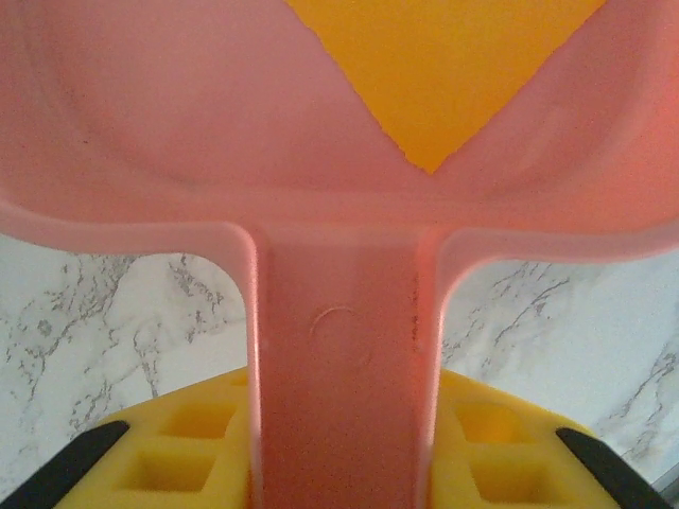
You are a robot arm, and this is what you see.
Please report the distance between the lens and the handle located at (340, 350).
About 5.9 cm from the camera.
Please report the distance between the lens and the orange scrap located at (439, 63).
About 8.8 cm from the camera.
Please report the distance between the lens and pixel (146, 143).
About 8.9 cm from the camera.
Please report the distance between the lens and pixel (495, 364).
About 14.1 cm from the camera.
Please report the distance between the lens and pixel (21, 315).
About 12.4 cm from the camera.
